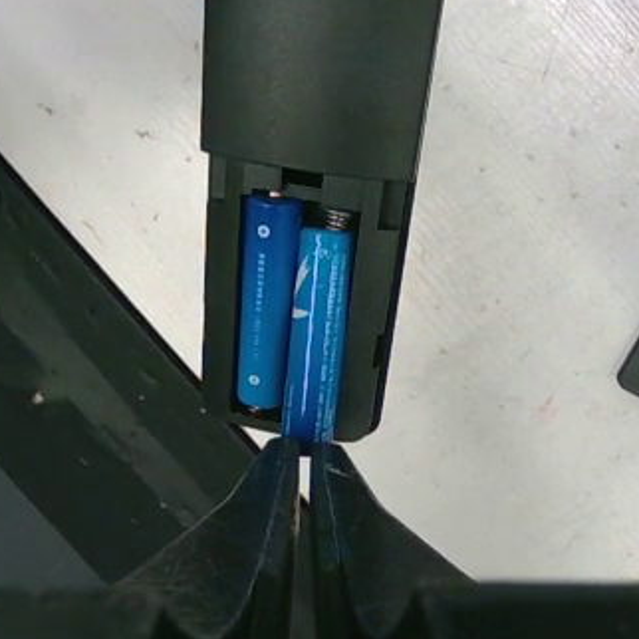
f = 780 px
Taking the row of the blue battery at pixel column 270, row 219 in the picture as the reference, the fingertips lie below it.
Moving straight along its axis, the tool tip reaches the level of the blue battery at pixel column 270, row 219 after 26 millimeters.
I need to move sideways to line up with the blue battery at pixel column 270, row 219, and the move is 5 millimeters to the left.
